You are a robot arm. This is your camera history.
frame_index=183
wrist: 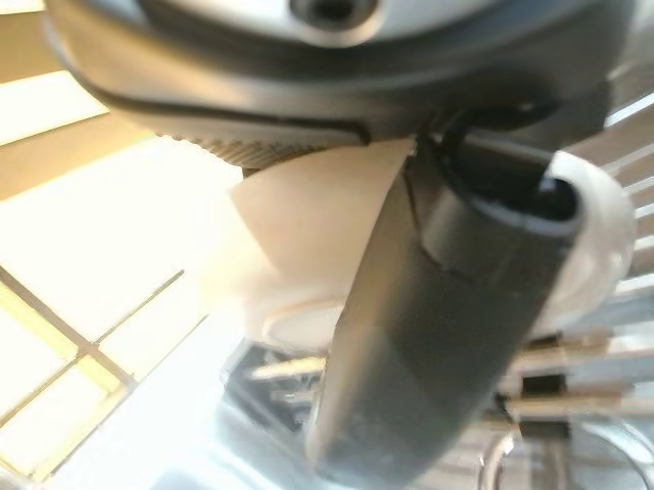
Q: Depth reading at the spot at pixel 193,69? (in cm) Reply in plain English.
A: Roughly 4.8 cm from the viewpoint.
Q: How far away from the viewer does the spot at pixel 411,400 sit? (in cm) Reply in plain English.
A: That's 7.2 cm.
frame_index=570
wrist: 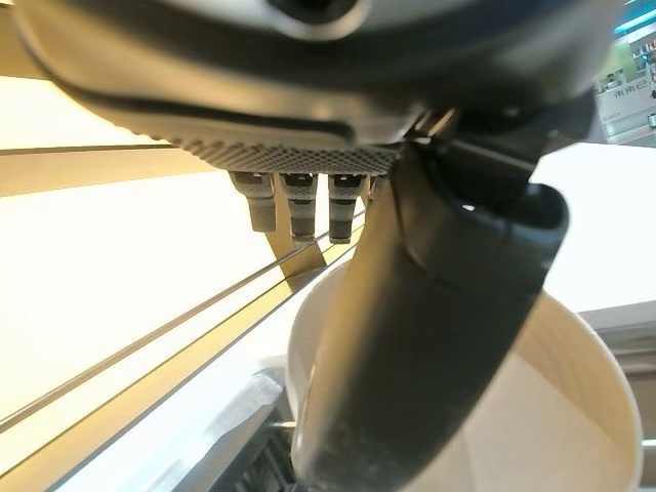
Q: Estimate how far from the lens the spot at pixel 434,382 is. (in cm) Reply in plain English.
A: Looks like 6.8 cm.
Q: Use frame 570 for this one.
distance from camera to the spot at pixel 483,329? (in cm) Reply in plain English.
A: About 6.2 cm from the camera.
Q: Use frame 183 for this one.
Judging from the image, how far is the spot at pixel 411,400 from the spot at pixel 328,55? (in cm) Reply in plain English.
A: Around 7.0 cm, point to point.
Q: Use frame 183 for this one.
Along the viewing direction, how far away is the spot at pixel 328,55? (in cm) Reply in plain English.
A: Roughly 4.6 cm from the viewpoint.
